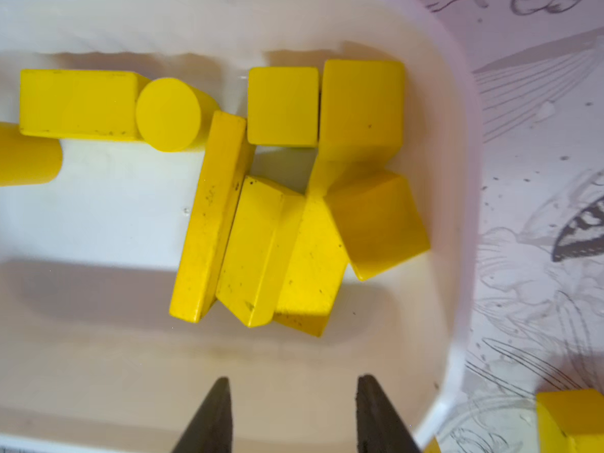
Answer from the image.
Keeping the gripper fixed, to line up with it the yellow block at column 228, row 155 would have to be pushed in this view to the right.
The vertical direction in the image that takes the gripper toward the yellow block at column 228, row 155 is up.
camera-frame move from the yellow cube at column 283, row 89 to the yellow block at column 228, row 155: 2.4 cm left, 2.4 cm down and 0.8 cm forward
